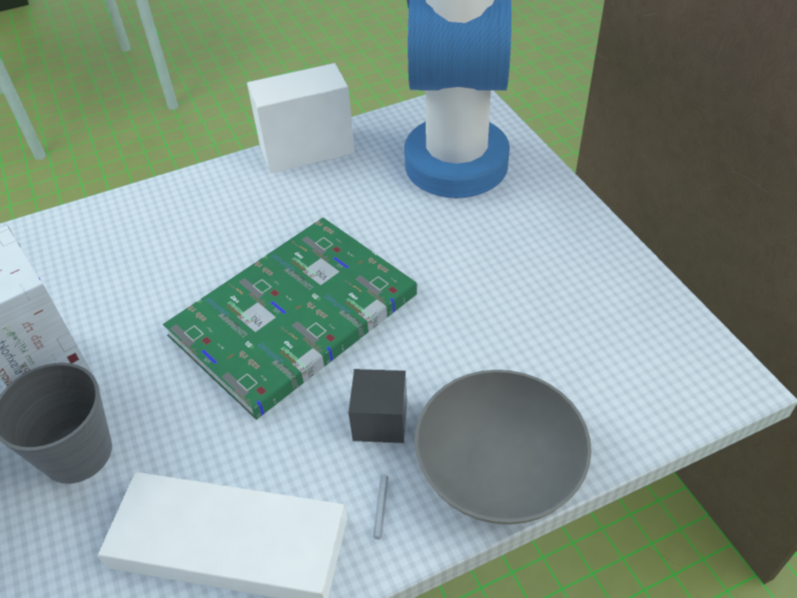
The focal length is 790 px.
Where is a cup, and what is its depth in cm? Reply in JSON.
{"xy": [52, 417], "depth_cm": 72.9}
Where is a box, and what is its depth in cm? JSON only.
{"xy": [226, 537], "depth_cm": 64.2}
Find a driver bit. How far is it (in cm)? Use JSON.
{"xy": [380, 507], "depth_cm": 67.7}
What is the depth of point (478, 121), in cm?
90.3
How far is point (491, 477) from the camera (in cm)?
69.5
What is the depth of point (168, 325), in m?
0.807
